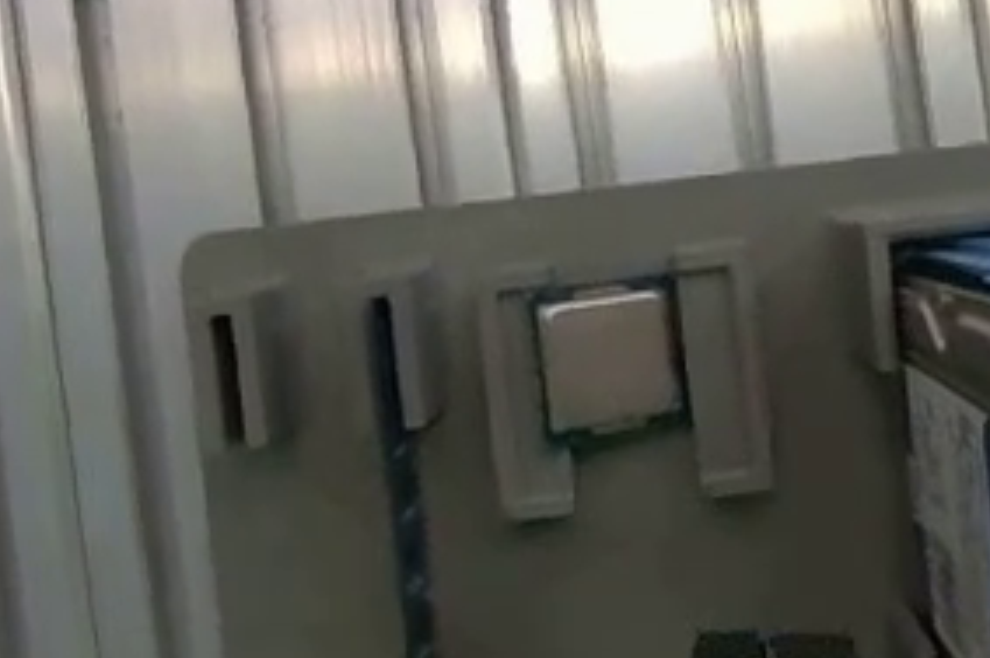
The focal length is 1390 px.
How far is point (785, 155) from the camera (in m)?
0.349
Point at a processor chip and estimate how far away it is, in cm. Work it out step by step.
Location: (596, 362)
Edge pixels: (598, 293), (617, 432)
Apparent size = sqrt((617 - 598)^2 + (432 - 293)^2) = 140 px
Physical size: about 3.3 cm
Distance = focal length * physical size / apparent size = 1390 * 3.3 / 140 = 32.8 cm
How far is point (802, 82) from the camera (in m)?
0.350
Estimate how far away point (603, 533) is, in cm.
33.5
